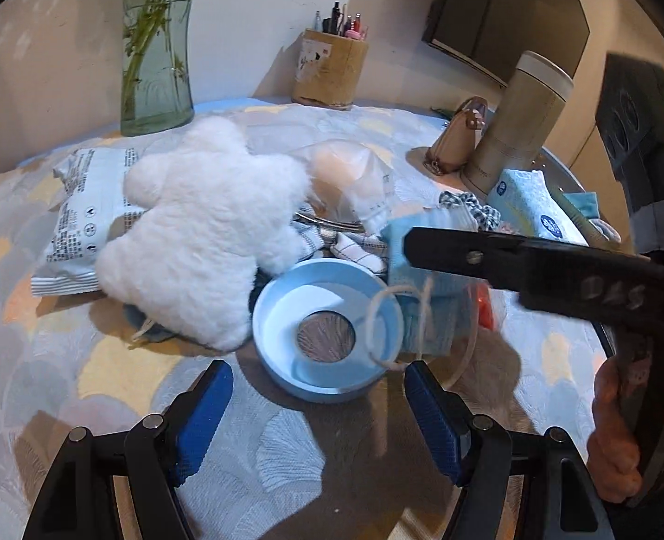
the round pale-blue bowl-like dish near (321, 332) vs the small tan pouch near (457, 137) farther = small tan pouch
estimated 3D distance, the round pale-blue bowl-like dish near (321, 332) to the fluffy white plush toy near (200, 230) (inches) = 3
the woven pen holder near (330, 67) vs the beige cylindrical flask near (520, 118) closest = beige cylindrical flask
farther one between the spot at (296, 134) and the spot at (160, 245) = spot at (296, 134)
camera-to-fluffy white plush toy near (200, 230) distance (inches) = 4
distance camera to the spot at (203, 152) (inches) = 4
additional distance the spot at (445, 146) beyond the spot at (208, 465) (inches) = 8
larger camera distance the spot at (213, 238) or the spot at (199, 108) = spot at (199, 108)
